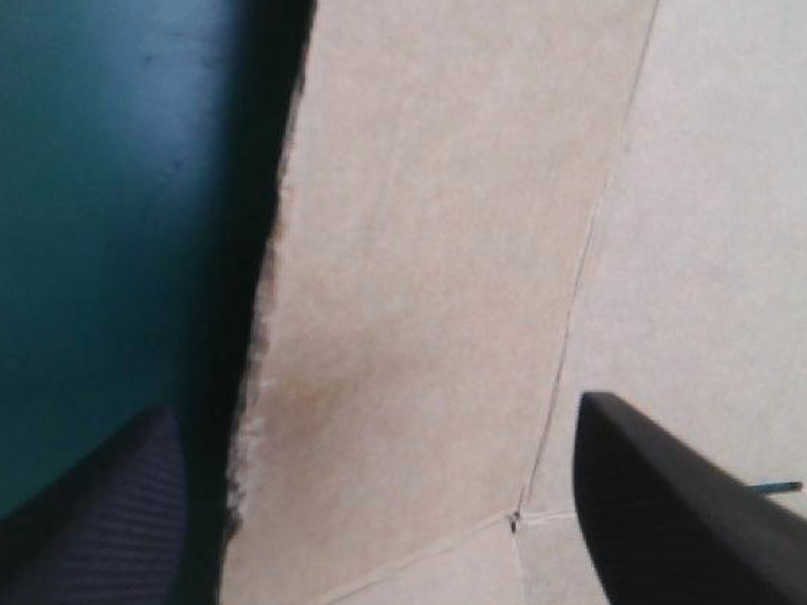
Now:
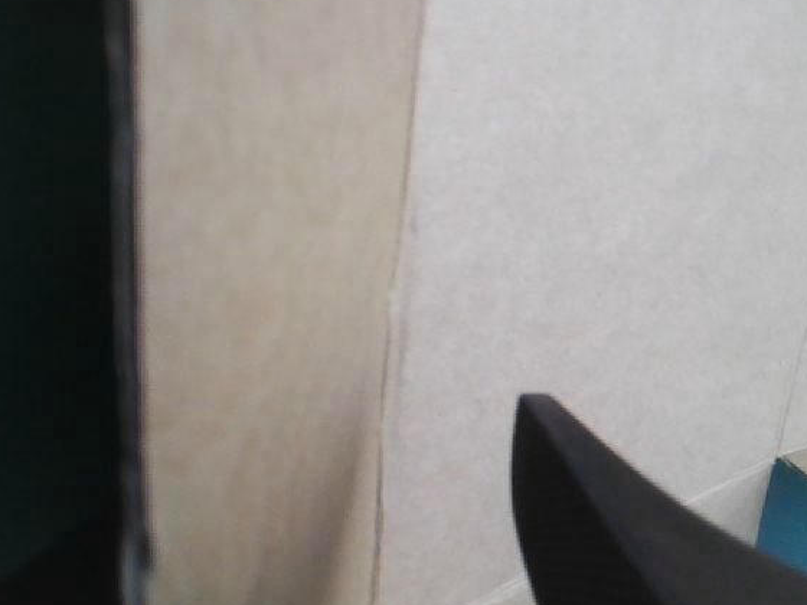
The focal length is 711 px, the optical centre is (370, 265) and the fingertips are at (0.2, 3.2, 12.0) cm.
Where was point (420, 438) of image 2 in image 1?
[598, 335]
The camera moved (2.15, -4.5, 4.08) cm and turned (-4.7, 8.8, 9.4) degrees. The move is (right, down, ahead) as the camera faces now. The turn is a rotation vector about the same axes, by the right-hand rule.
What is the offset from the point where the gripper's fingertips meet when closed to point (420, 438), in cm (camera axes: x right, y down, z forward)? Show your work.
In image 1: (598, 335)
Lens distortion: small
Corrected for the turn = (598, 335) rotated by (4.7, -8.8, -9.4) degrees = (486, 247)
Shift in y = 247 − 438 = -191 px
Pixels from centre = 247 − 265 = -18 px
Depth = (focal length × move down − pixels from centre × move ahead) / shift = (711 × (-4.5) − (-18) × 4.08) / (-191) = (-3199.5 − (-73.44)) / (-191) = -3126.06 / (-191) = 16.4 cm
Right of the camera = (x − centre x) × depth / focal length = (420 − 370) × 16.4 / 711 = 1.2 cm
Down from the camera = (y − centre y) × depth / focal length = (438 − 265) × 16.4 / 711 = 4.0 cm
From the fingertips = (right, down, depth) − fingertips = (1.2, 4.0, 16.4) − (0.2, 3.2, 12.0) = (1.0, 0.8, 4.4) cm
Between the fingers? no
